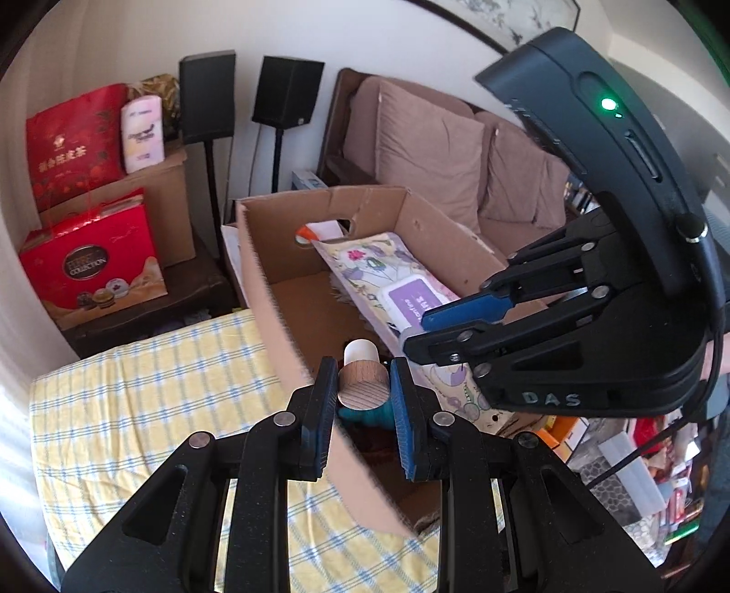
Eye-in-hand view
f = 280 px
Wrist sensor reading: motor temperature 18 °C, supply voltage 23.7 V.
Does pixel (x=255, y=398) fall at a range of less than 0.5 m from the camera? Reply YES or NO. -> YES
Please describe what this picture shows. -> The picture shows a black gripper holding a small round wooden item with a white top beside an open cardboard box in a furnished room, with another black gripper device reaching in from the right.
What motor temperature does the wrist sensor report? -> The wrist sensor reports a motor temperature of 18 °C.
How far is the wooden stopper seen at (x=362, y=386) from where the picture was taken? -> In camera coordinates, the wooden stopper seen at (x=362, y=386) has a depth of 0.119 m.
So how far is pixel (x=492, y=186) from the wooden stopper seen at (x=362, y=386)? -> The 3D distance between pixel (x=492, y=186) and the wooden stopper seen at (x=362, y=386) comes to 1.345 m.
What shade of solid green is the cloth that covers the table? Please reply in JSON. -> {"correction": "The cloth is not solid green.", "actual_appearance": "pale yellow with a blue and white checked pattern"}
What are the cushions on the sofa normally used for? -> They are normally used to provide comfort and support to a person who is seated.
